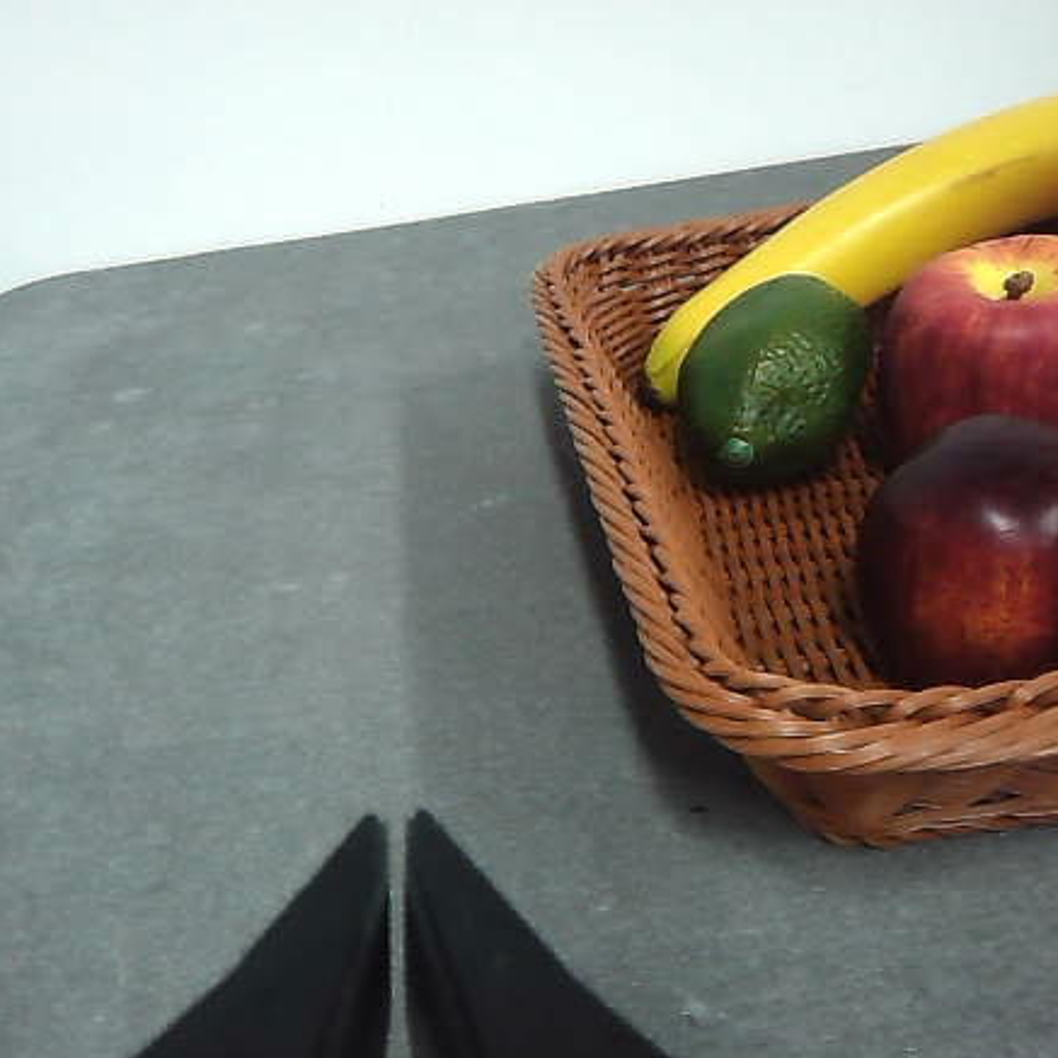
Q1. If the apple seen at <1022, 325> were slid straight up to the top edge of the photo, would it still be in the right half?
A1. yes

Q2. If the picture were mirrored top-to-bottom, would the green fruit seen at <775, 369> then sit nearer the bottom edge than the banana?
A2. no

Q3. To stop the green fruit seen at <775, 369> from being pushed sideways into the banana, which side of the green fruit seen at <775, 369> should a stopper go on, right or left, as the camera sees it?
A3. right

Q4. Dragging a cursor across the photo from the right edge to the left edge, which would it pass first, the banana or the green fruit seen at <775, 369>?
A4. the banana

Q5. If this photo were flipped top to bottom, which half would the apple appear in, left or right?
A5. right

